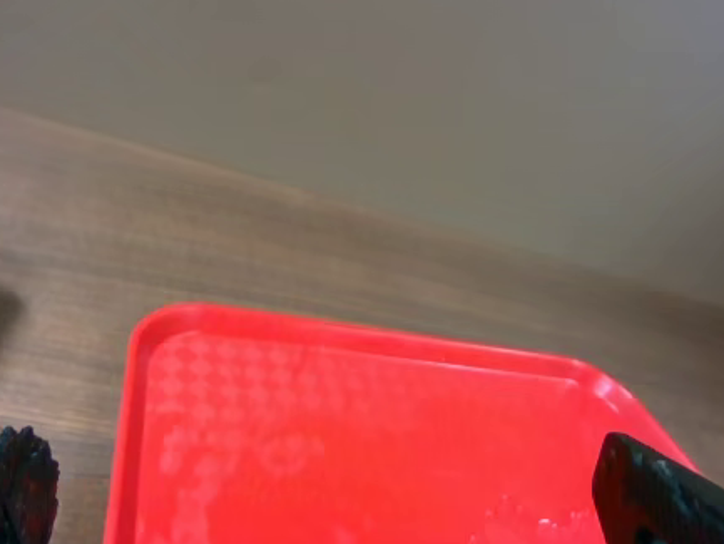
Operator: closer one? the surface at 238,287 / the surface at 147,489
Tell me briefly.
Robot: The surface at 147,489.
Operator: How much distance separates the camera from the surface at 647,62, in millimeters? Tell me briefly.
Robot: Somewhere near 605 millimeters.
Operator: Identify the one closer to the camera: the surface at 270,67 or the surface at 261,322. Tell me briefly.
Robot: The surface at 261,322.
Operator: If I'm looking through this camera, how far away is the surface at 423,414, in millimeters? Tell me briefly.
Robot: Roughly 371 millimeters from the viewpoint.
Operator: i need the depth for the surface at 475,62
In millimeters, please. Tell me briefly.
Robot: Roughly 568 millimeters from the viewpoint.
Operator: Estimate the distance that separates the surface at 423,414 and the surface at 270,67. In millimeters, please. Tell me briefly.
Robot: 364 millimeters
